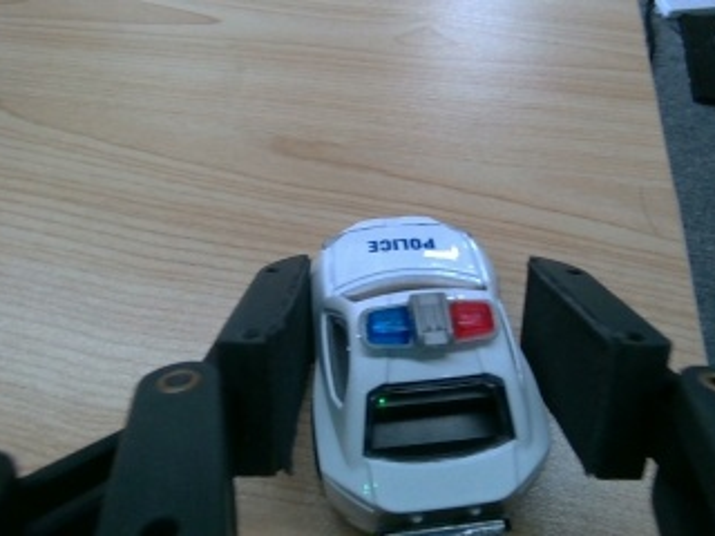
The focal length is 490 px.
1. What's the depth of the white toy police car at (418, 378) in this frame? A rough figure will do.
3 inches.
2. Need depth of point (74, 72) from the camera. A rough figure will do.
About 6 inches from the camera.
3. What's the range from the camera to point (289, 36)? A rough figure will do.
7 inches.
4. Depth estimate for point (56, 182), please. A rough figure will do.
Somewhere near 5 inches.
